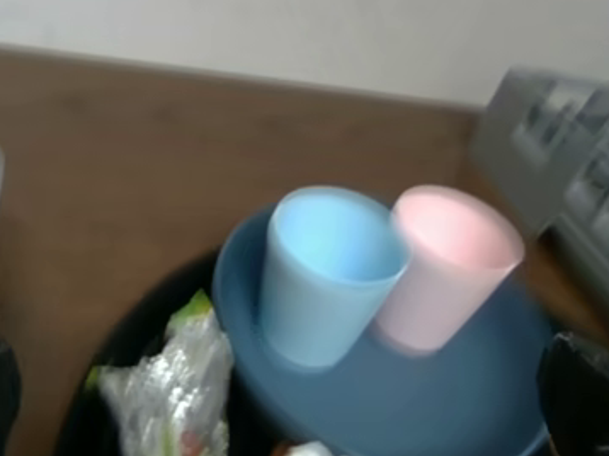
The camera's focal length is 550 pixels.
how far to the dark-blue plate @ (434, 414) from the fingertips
About 26 cm
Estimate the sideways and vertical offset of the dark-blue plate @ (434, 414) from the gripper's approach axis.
9 cm to the right, 20 cm down
